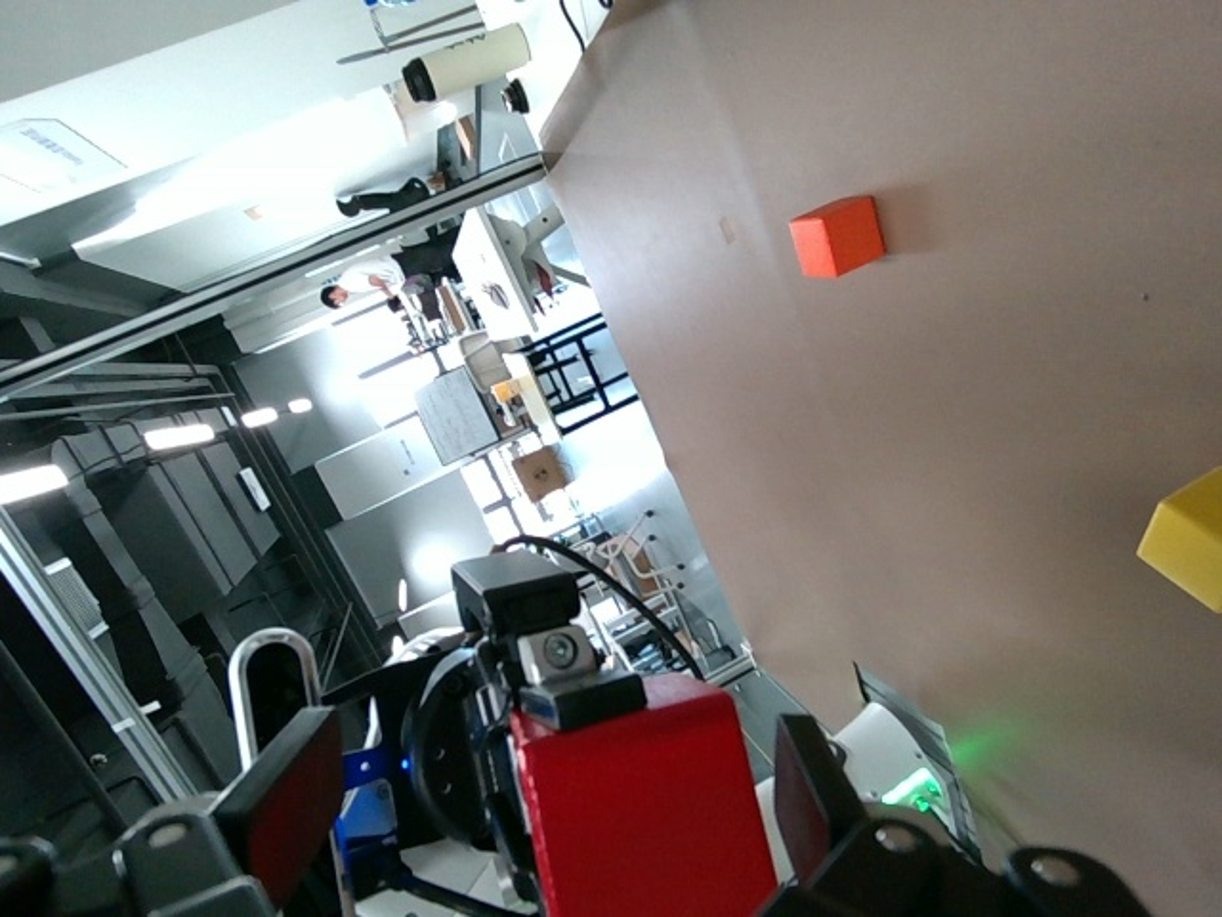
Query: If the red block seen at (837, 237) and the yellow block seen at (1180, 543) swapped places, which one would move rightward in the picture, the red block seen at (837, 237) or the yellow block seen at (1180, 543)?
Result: the red block
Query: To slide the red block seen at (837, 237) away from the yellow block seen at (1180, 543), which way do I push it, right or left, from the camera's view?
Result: left
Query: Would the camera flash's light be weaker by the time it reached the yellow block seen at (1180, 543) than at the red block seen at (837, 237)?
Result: no
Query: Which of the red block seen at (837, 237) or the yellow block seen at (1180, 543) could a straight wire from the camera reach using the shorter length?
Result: the yellow block
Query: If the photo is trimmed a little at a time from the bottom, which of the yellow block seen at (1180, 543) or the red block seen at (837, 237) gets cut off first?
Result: the yellow block
